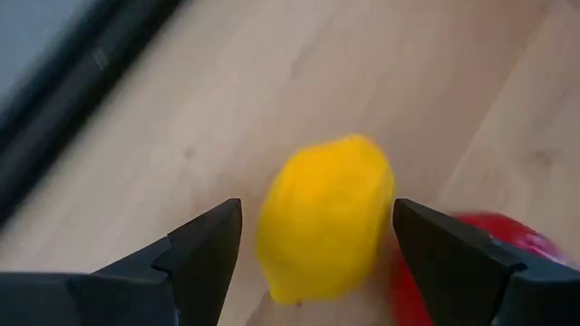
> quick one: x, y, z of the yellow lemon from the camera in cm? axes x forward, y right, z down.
(9.7, 1.1, 1.6)
